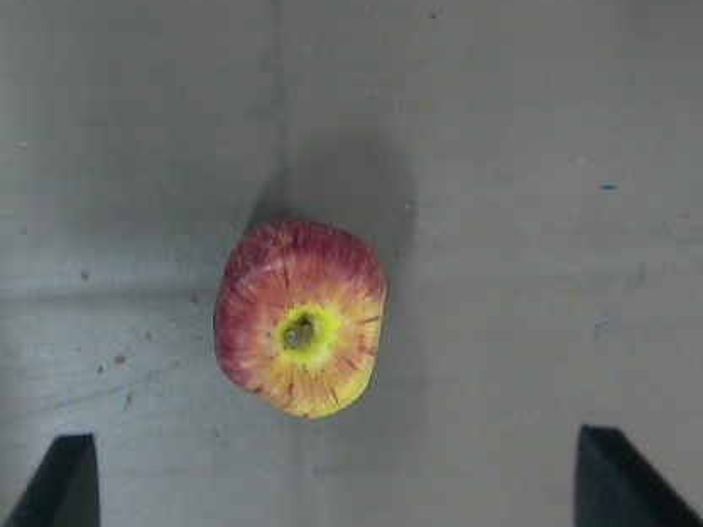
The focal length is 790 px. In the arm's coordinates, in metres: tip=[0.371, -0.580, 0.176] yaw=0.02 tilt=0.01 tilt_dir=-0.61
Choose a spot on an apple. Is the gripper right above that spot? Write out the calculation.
Apple: pixel (298, 311)
Spot straight below the gripper: (308, 299)
Error right in the picture: about -0.004 m
Error up in the picture: about -0.005 m
Picture right, in the arm's axes = (cos(yaw), sin(yaw)) = (cos(0.02), sin(0.02)) = (1.000, 0.020)
Picture up, in the arm's axes = (-sin(yaw), cos(yaw)) = (-0.020, 1.000)
Move = error right * picture right + error up * picture up = -0.004 * (1.000, 0.020) + (-0.005) * (-0.020, 1.000) = (-0.004, -0.005) m
Target = tip + move = (0.371, -0.580) + (-0.004, -0.005) = (0.367, -0.585) m
Length of the move = sqrt((-0.004)^2 + (-0.005)^2) = 0.006 m
Lined up (within 0.02 m)? 0.006 < 0.02, so yes
